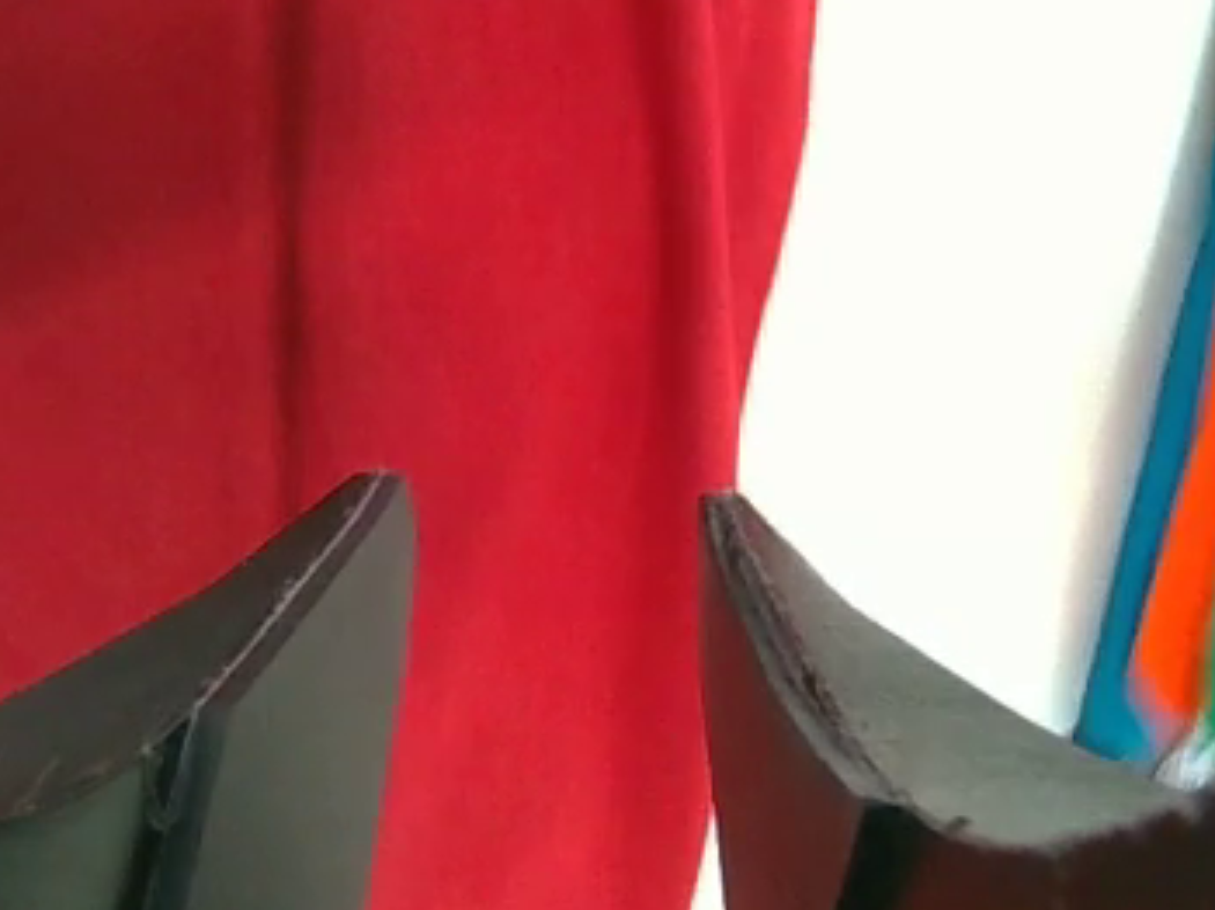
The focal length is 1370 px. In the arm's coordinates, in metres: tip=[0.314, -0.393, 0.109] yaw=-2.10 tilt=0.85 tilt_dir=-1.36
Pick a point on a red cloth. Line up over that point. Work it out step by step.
Red cloth: pixel (151, 5)
Where the gripper would land: (237, 320)
Gap right in the image ≈ -0.009 m
Gap up in the image ≈ 0.048 m
Image right, in the arm's axes = (cos(yaw), sin(yaw)) = (cos(-2.10), sin(-2.10)) = (-0.505, -0.863)
Image up, in the arm's axes = (-sin(yaw), cos(yaw)) = (0.863, -0.505)
Move = gap right · image right + gap up · image up = -0.009 · (-0.505, -0.863) + 0.048 · (0.863, -0.505) = (0.046, -0.016) m
Goal = tip + move = (0.314, -0.393) + (0.046, -0.016) = (0.360, -0.409) m
Length of the move = √(0.046² + (-0.016)²) = 0.049 m
Lined up to begin with (within 0.02 m)? 0.049 ≥ 0.02, so no
